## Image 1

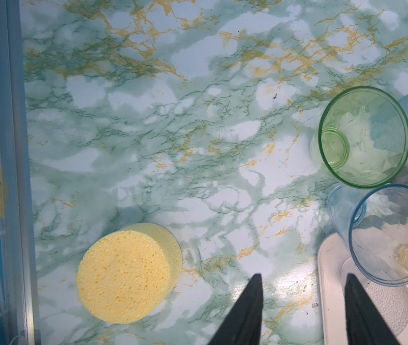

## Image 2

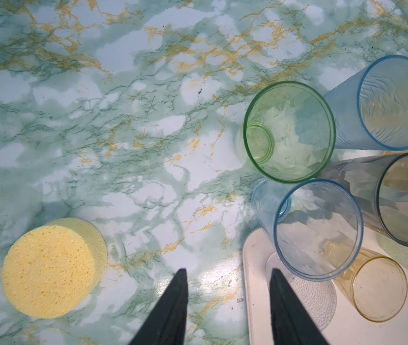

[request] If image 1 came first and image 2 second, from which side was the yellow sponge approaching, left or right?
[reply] right
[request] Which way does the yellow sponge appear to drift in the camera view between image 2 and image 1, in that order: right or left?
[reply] right
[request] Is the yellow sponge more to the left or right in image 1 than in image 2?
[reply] right
